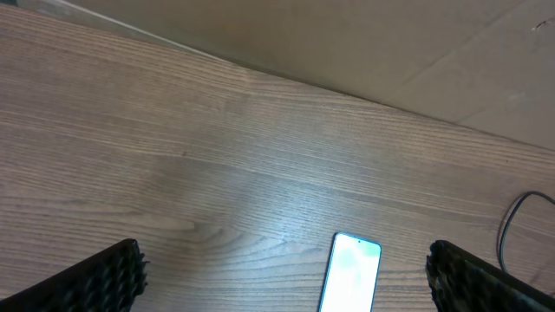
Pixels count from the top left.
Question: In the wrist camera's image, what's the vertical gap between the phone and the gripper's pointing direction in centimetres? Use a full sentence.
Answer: In the tool frame, the up-or-down offset from the tool line to the phone is 26.3 centimeters down.

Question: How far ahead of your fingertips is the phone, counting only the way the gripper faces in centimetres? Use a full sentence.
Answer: Projected onto the approach axis, the distance from the fingertips to the phone comes to 21.8 centimeters.

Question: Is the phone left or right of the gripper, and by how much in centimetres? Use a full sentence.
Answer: For the fingers to line up with the phone, the hand should shift 10.7 centimeters right.

